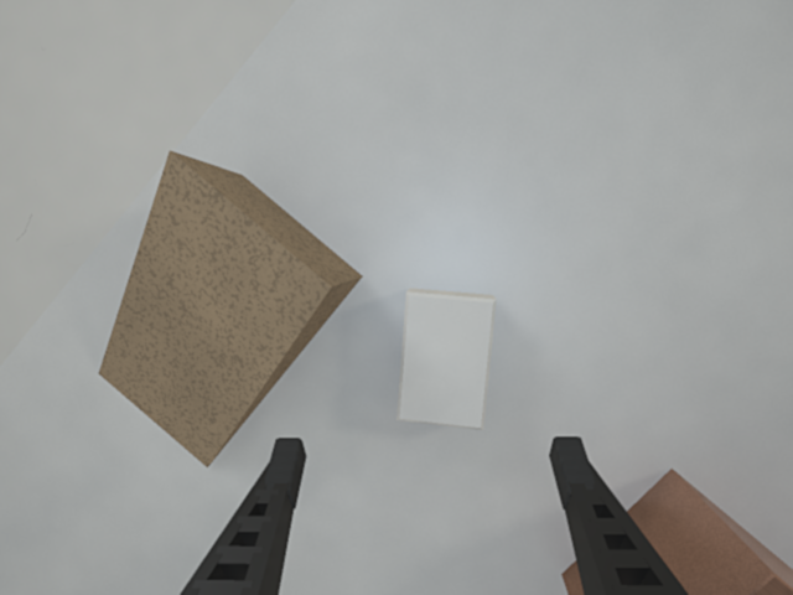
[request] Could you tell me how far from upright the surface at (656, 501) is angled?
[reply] 0°
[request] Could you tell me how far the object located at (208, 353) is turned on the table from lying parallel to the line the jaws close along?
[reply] 49°
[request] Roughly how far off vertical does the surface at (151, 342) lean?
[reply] 66°
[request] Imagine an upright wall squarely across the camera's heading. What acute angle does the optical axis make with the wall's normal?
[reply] 81°
